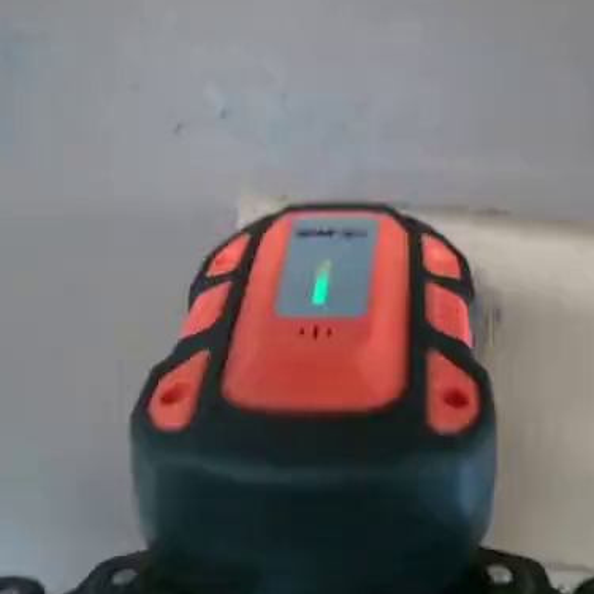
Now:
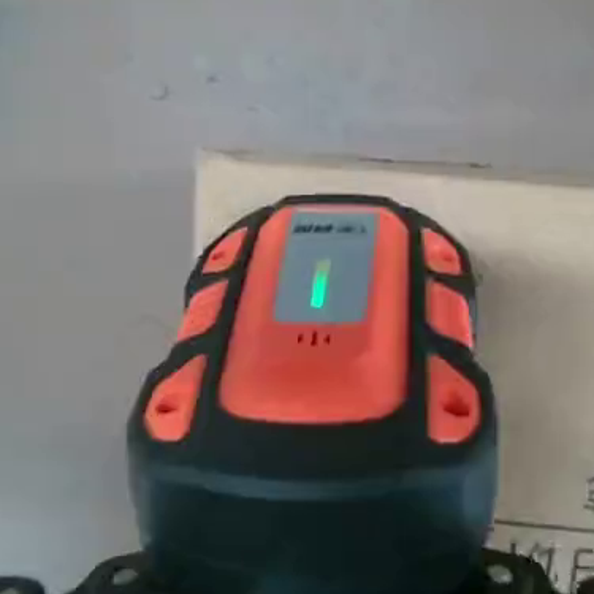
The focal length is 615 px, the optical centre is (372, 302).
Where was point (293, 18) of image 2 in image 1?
[307, 59]
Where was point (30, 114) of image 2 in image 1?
[39, 144]
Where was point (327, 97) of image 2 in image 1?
[337, 137]
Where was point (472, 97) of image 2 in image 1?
[479, 142]
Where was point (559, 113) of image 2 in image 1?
[563, 160]
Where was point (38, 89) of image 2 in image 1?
[48, 119]
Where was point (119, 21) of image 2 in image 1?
[133, 56]
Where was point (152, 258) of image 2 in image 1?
[156, 291]
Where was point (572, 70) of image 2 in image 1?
[576, 119]
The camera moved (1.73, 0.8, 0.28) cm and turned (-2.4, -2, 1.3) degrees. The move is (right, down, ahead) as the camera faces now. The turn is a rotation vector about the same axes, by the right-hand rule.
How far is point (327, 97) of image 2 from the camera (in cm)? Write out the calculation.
In image 1: (337, 137)
Lens distortion: small
With the camera's turn undone = (337, 137) rotated by (2.4, 2, -1.3) degrees = (354, 110)
Parallax in x = 354 - 327 = 27 px
Pixels from centre = 354 - 372 = -18 px
Depth = (focal length · move right - pixels from centre · move ahead) / parallax = (615 · 1.73 - (-18) · 0.28) / 27 = (1063.95 - (-5.04)) / 27 = 1068.99 / 27 = 39.6 cm
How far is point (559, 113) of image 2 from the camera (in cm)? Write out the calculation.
In image 1: (563, 160)
Lens distortion: small
With the camera's turn undone = (563, 160) rotated by (2.4, 2, -1.3) degrees = (585, 126)
Parallax in x = 585 - 559 = 26 px
Pixels from centre = 585 - 372 = 213 px
Depth = (focal length · move right - pixels from centre · move ahead) / parallax = (615 · 1.73 - 213 · 0.28) / 26 = (1063.95 - 59.64) / 26 = 1004.31 / 26 = 38.6 cm
